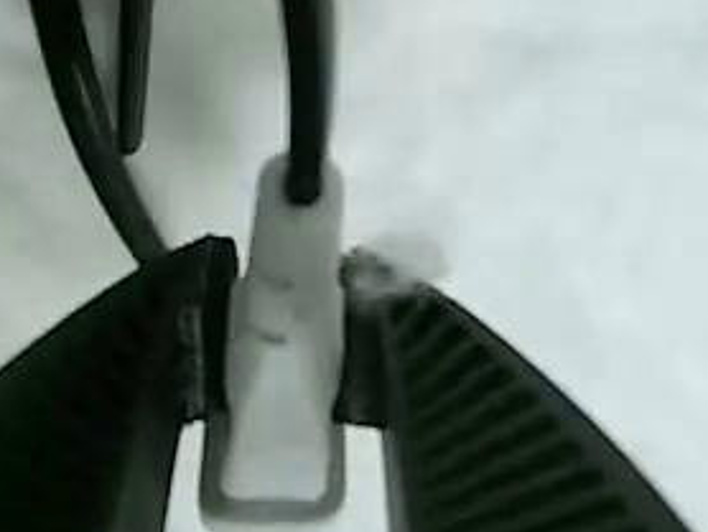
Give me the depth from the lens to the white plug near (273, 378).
The white plug near (273, 378) sits about 0.122 metres away.
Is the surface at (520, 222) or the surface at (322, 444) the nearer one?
The surface at (322, 444), by the look of it.
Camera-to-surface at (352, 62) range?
It's roughly 0.131 metres from the lens.
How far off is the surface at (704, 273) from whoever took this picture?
Roughly 0.154 metres from the viewpoint.
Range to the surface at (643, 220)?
Approximately 0.147 metres.
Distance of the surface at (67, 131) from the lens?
It's roughly 0.140 metres from the lens.
